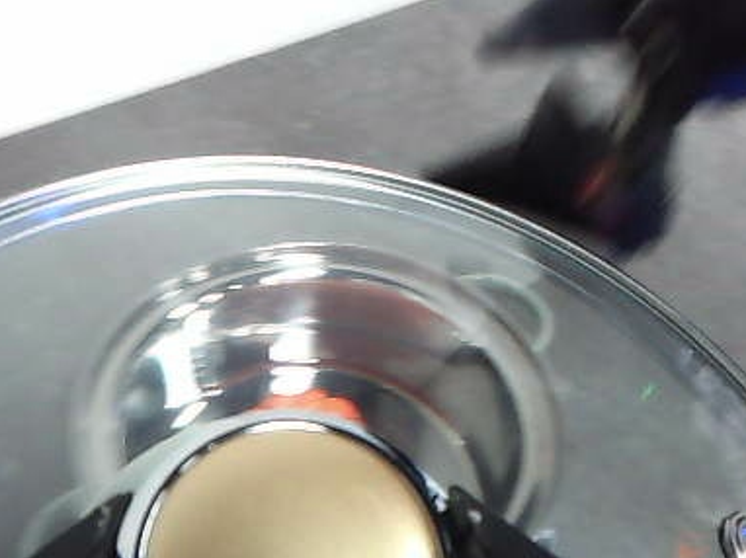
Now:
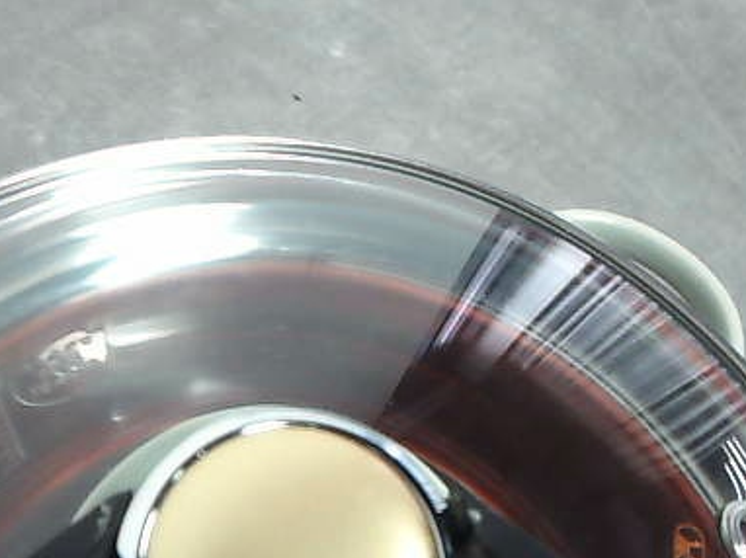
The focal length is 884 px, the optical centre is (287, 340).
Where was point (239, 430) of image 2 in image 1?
moved
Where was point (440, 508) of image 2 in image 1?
moved
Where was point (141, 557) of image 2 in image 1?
moved
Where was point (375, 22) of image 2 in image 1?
hidden
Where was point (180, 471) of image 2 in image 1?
moved
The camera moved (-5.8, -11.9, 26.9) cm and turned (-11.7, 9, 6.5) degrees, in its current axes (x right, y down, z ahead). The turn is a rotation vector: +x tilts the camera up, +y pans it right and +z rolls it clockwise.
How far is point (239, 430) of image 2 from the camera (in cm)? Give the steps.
In image 1: it moved, so can't triangulate
Estimated depth ≈ 11.8 cm
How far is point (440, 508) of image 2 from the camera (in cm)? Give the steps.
In image 1: it moved, so can't triangulate
Estimated depth ≈ 11.8 cm
